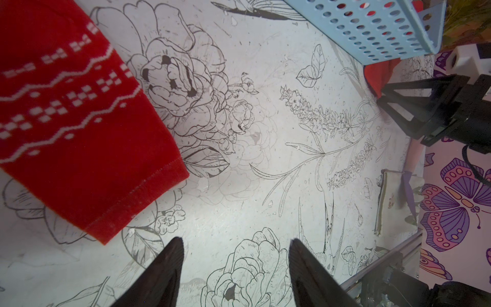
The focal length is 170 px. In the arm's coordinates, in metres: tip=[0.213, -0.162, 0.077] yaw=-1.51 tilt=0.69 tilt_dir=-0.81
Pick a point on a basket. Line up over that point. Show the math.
Basket: at (381, 30)
Spot straight below the gripper: (195, 208)
Gap right in the image ≈ 0.207 m
Gap up in the image ≈ 0.179 m
Image right, in the arm's axes = (cos(yaw), sin(yaw)) = (cos(-1.51), sin(-1.51)) = (0.061, -0.998)
Image up, in the arm's axes = (-sin(yaw), cos(yaw)) = (0.998, 0.061)
Move = gap right · image right + gap up · image up = 0.207 · (0.061, -0.998) + 0.179 · (0.998, 0.061) = (0.191, -0.196) m
New position = tip + move = (0.213, -0.162) + (0.191, -0.196) = (0.404, -0.358) m
Distance to move = √(0.191² + (-0.196)²) = 0.274 m
Lined up to begin with (within 0.02 m)? 0.274 ≥ 0.02, so no
